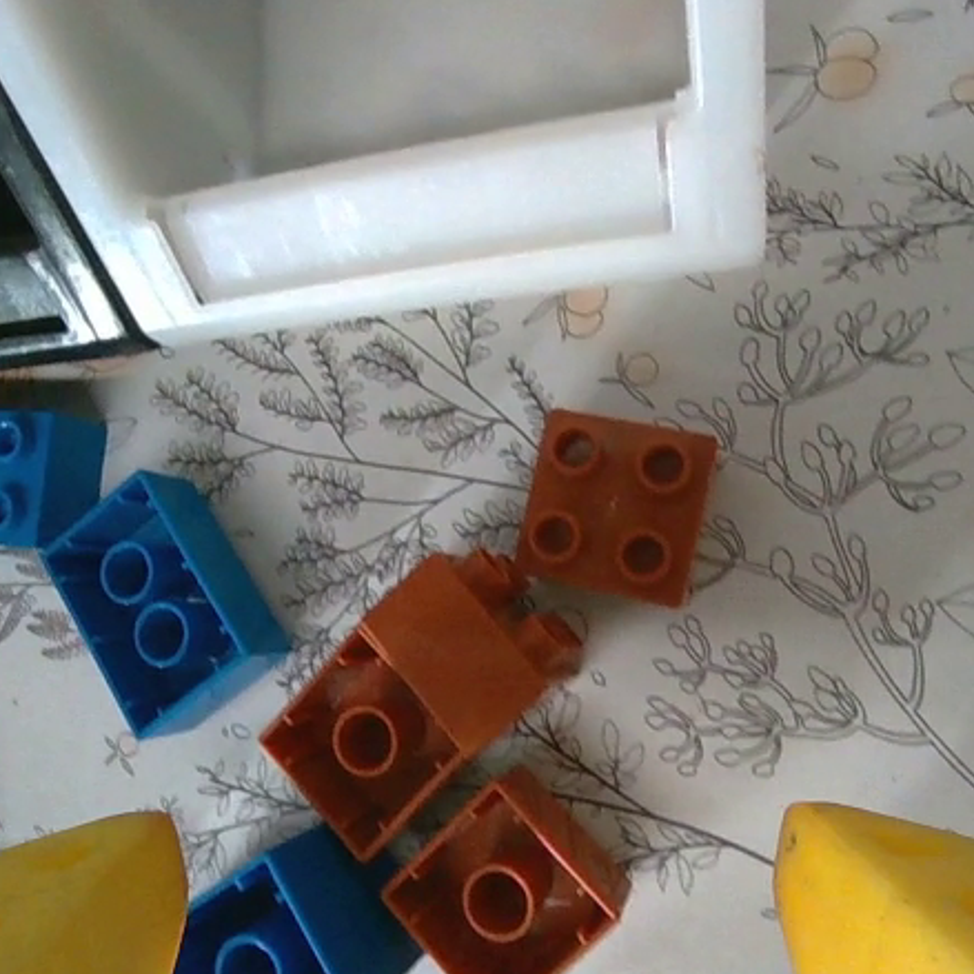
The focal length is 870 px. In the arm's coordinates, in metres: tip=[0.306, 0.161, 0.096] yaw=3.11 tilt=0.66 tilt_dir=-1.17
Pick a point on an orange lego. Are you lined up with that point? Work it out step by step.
Orange lego: pixel (447, 662)
Going straight down, the gripper lands at: (606, 762)
Error right in the image ~ -0.021 m
Error up in the image ~ 0.020 m
Image right, in the arm's axes = (cos(yaw), sin(yaw)) = (cos(3.11), sin(3.11)) = (-1.000, 0.032)
Image up, in the arm's axes = (-sin(yaw), cos(yaw)) = (-0.032, -1.000)
Move = error right * image right + error up * image up = -0.021 * (-1.000, 0.032) + 0.020 * (-0.032, -1.000) = (0.020, -0.021) m
Goal = tip + move = (0.306, 0.161) + (0.020, -0.021) = (0.326, 0.140) m
Distance to move = sqrt(0.020**2 + (-0.021)**2) = 0.029 m
Lined up (within 0.02 m)? 0.029 >= 0.02, so no
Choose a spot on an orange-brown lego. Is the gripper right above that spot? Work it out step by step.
Orange-brown lego: pixel (613, 513)
Going straight down, the gripper lands at: (606, 762)
Error right in the image ~ 0.008 m
Error up in the image ~ 0.046 m
Image right, in the arm's axes = (cos(yaw), sin(yaw)) = (cos(3.11), sin(3.11)) = (-1.000, 0.032)
Image up, in the arm's axes = (-sin(yaw), cos(yaw)) = (-0.032, -1.000)
Move = error right * image right + error up * image up = 0.008 * (-1.000, 0.032) + 0.046 * (-0.032, -1.000) = (-0.009, -0.046) m
Goal = tip + move = (0.306, 0.161) + (-0.009, -0.046) = (0.297, 0.115) m
Distance to move = sqrt((-0.009)**2 + (-0.046)**2) = 0.047 m
Lined up (within 0.02 m)? 0.047 >= 0.02, so no
